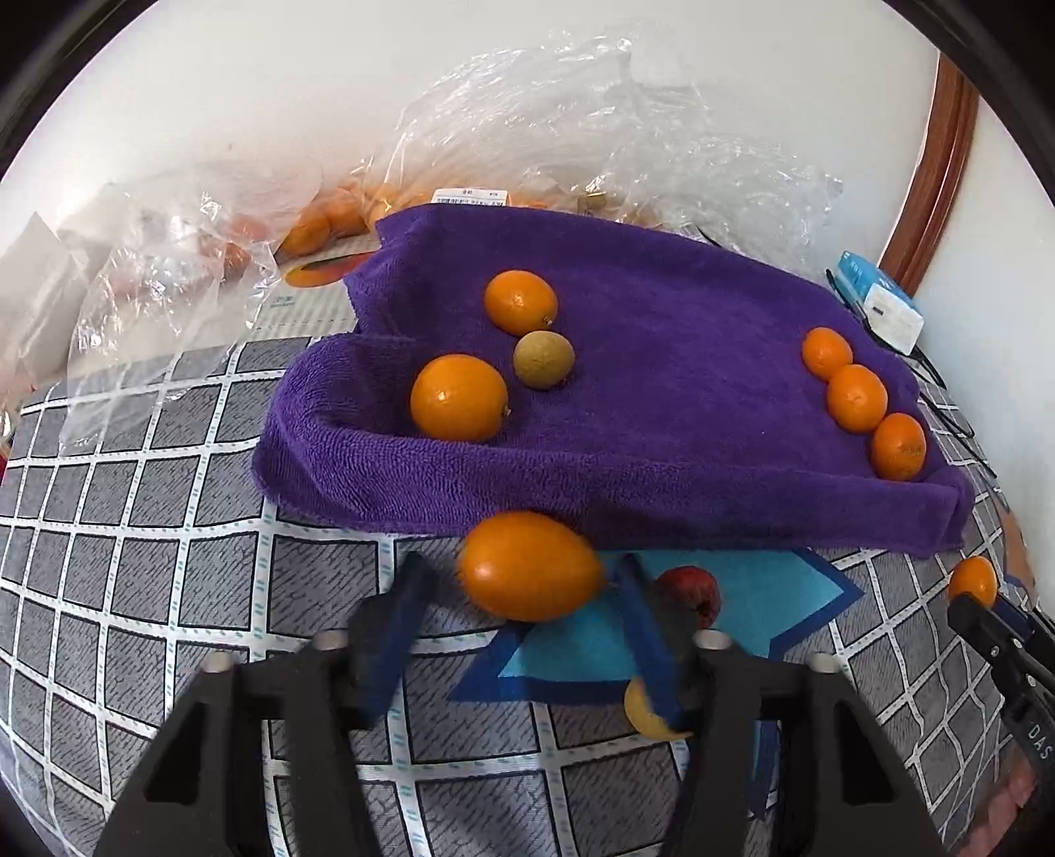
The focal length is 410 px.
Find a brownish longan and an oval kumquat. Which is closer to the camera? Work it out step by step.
Brownish longan: pixel (544, 358), depth ≈ 15.8 cm
Oval kumquat: pixel (531, 565), depth ≈ 10.1 cm
Compare the depths: 10.1 < 15.8
Answer: oval kumquat
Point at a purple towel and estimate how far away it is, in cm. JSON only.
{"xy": [660, 422], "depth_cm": 16.8}
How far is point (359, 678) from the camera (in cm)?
6.7
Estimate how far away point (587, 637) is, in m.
0.114
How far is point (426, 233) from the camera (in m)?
0.198
